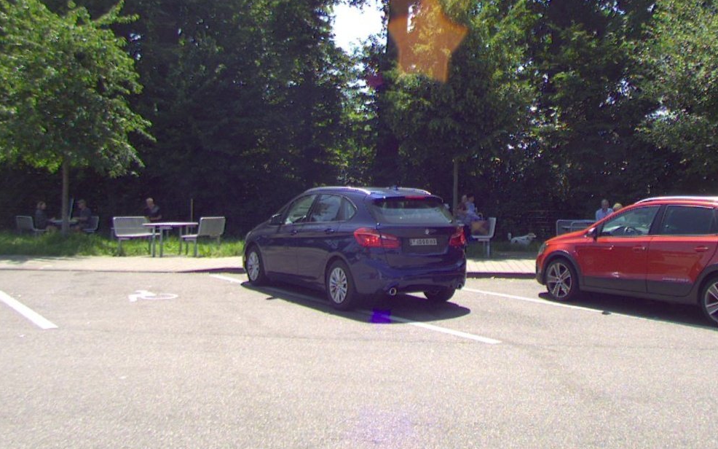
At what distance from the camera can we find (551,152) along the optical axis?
24600 mm

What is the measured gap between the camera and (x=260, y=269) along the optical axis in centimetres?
1143

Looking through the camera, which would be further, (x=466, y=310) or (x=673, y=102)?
(x=673, y=102)

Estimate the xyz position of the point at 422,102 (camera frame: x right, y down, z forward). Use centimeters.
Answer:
(161, -298, 1812)

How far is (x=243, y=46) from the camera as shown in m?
30.0

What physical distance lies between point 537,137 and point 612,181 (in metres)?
3.20

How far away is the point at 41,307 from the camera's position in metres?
9.30

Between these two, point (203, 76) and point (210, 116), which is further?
point (210, 116)

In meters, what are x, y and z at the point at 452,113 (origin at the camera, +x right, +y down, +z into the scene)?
(2.37, -2.70, 18.11)

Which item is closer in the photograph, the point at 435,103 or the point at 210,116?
the point at 435,103

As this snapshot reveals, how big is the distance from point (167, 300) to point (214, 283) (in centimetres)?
181

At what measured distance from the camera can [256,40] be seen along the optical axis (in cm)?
3000

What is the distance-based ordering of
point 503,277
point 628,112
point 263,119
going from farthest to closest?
1. point 263,119
2. point 628,112
3. point 503,277

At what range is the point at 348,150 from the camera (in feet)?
104

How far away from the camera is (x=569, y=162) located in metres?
24.9

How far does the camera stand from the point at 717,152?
18.3m

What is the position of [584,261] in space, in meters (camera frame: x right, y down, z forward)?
(3.12, 0.49, 9.97)

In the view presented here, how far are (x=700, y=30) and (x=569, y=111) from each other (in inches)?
351

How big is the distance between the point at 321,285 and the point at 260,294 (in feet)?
3.67

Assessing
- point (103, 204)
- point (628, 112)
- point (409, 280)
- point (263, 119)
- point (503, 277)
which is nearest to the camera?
point (409, 280)

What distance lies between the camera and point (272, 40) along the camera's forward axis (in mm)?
26944

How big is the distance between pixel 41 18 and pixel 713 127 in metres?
16.5

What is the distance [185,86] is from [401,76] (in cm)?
1113
